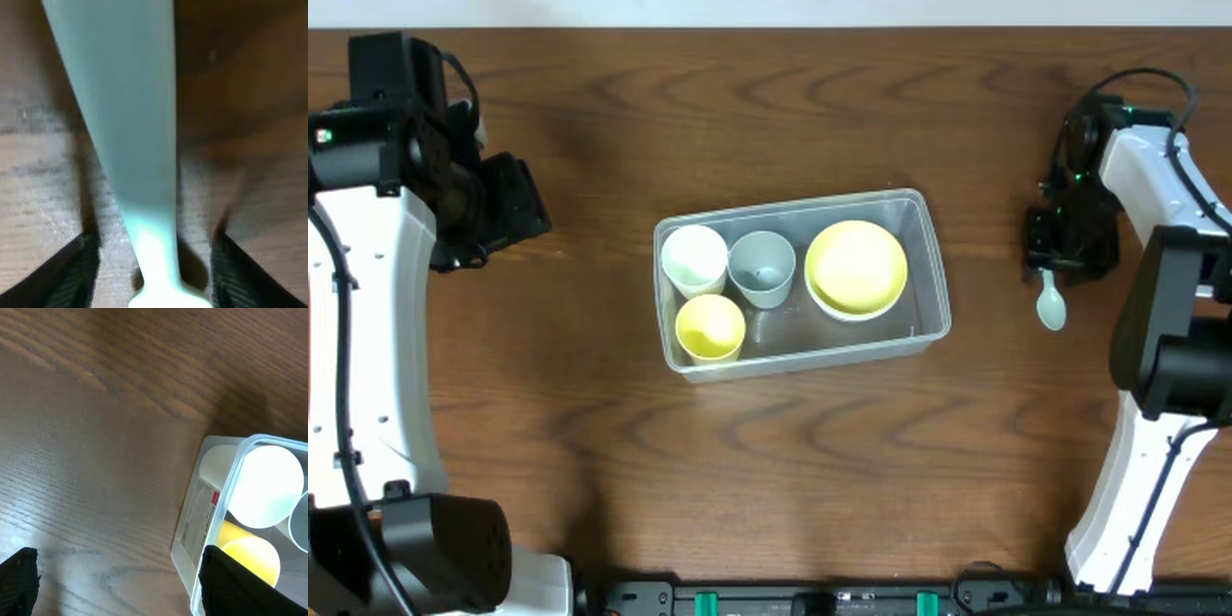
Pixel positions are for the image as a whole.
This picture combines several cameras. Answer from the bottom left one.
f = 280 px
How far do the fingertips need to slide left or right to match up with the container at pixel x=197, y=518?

89mm right

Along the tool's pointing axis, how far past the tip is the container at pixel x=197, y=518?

168mm

